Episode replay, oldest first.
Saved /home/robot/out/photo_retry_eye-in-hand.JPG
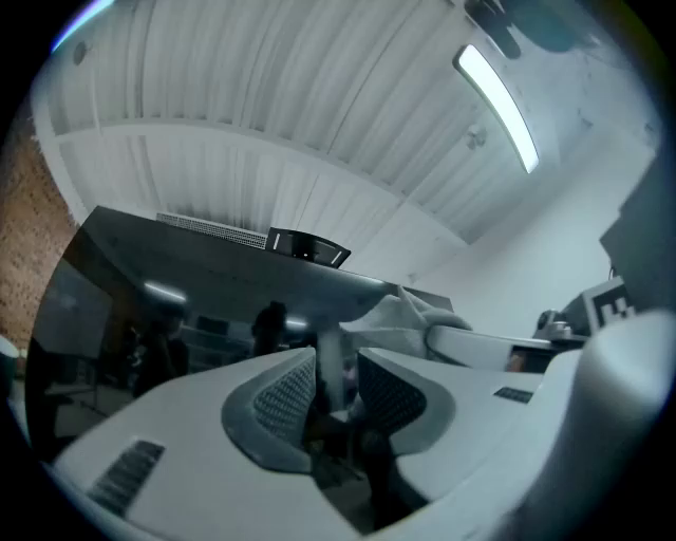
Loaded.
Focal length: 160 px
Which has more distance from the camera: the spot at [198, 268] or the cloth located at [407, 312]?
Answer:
The spot at [198, 268].
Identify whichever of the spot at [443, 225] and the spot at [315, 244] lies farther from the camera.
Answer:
The spot at [443, 225].
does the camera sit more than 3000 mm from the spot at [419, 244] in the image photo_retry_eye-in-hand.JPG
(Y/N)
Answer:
N.
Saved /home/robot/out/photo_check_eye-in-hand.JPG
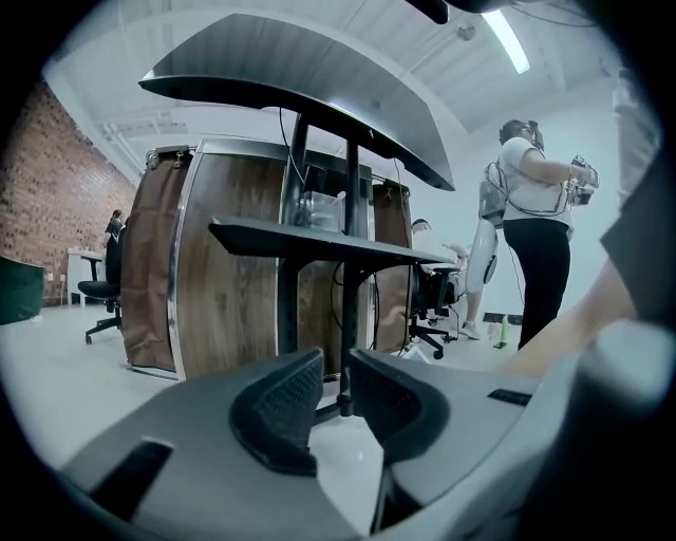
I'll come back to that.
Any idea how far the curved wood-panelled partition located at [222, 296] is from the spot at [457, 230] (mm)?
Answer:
About 2902 mm.
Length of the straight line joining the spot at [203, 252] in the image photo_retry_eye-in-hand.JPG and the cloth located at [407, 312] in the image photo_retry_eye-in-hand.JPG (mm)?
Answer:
About 385 mm.
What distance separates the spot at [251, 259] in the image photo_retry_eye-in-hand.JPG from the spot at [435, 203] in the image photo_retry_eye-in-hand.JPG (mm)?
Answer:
About 2147 mm.
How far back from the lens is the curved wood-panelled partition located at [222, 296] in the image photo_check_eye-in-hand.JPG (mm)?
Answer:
About 463 mm.
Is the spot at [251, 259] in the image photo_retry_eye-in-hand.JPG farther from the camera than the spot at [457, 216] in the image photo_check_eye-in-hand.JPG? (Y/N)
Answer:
N.
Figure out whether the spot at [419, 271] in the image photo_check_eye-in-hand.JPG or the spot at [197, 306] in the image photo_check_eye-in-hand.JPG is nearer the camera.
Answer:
The spot at [197, 306] in the image photo_check_eye-in-hand.JPG.
